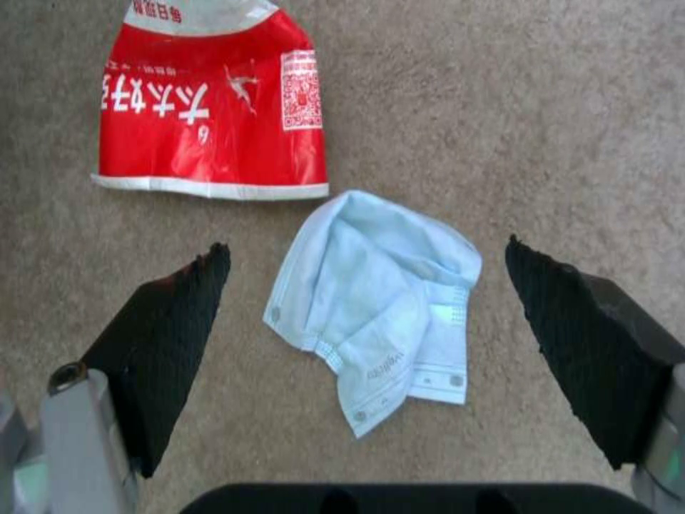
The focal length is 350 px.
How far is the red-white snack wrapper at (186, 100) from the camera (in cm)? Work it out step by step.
Physical span ~ 15.0 cm
Edges: (101, 100), (320, 100)
Span in pixels = 320 - 101 = 219 px
Distance = focal length * physical span / span in pixels = 350 * 15.0 / 219 = 24.0 cm
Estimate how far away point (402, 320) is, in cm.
20.1
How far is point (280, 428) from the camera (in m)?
0.216
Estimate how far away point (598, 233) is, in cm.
22.8
